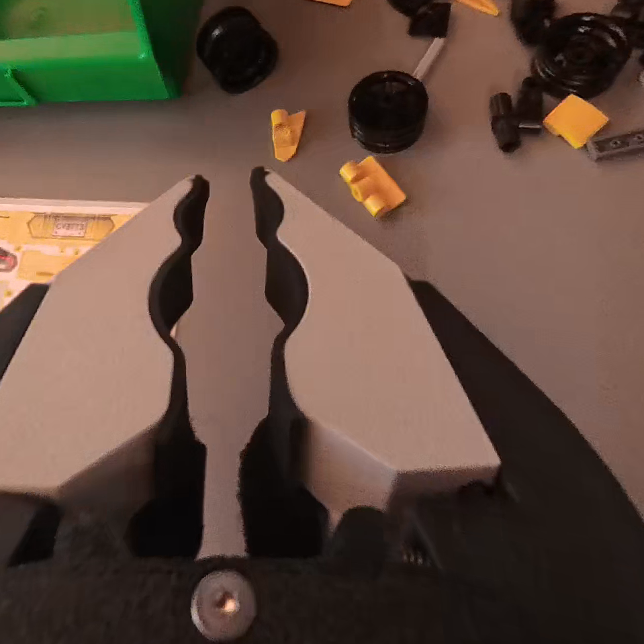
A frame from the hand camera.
### How much distance separates the camera from pixel column 532, row 391, in mm? Roughly is fine.
I'd estimate 84 mm.

### I'd like to know which is nearer the camera: pixel column 622, row 91 or pixel column 80, row 347.
The closer one is pixel column 80, row 347.

### depth from camera for the sticker sheet seen at column 11, row 254
(Unit: mm) Roughly is fine.
I'd say 220 mm.

### What is the depth value of pixel column 556, row 187, in mm? Roughly is fine.
Depth: 210 mm.

### What depth does the camera see pixel column 235, row 513 at, in mm? Roughly is fine.
191 mm from the camera.

